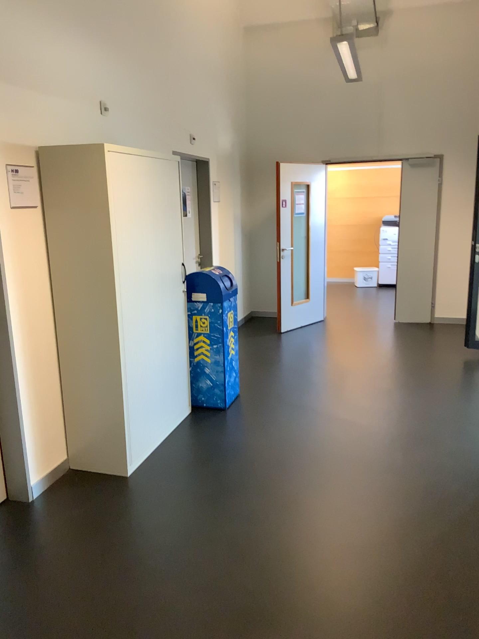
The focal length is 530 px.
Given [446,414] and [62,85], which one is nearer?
[62,85]

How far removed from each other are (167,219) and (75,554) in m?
2.08

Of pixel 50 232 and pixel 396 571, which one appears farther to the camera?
pixel 50 232

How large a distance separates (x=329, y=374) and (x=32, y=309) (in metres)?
2.86

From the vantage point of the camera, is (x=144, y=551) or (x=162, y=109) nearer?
(x=144, y=551)

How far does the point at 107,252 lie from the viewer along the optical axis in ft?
9.45

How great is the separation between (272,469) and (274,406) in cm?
100

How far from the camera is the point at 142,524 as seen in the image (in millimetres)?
2670

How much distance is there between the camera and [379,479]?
3025 mm

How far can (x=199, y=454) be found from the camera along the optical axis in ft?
11.2

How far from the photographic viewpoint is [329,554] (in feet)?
7.91

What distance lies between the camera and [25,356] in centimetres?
284

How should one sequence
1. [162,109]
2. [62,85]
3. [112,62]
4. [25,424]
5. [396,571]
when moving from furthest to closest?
1. [162,109]
2. [112,62]
3. [62,85]
4. [25,424]
5. [396,571]

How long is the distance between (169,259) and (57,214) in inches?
37.3

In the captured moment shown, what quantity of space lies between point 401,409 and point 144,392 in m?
1.95

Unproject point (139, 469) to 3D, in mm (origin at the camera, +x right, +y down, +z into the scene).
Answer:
(-602, 955, 3232)

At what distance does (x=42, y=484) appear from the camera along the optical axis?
3.02 meters

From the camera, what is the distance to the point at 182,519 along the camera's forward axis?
8.87ft

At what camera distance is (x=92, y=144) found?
2889mm

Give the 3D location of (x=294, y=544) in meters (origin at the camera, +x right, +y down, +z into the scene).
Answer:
(0.26, 1.08, 2.48)

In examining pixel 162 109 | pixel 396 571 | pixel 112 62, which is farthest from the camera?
pixel 162 109

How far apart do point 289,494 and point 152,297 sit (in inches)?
57.6

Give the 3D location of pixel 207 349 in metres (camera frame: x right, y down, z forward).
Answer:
(-0.24, 0.28, 3.97)
